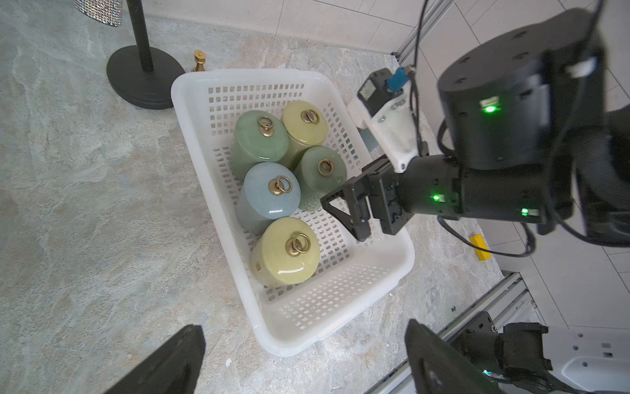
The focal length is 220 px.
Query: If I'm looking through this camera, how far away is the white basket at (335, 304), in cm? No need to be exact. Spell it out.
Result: twenty-nine centimetres
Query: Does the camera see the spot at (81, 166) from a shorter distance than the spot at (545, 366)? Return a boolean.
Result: true
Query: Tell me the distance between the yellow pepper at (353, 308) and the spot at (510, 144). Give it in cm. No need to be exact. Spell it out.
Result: not in view
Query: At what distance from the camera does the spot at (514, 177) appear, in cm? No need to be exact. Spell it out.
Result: sixteen centimetres
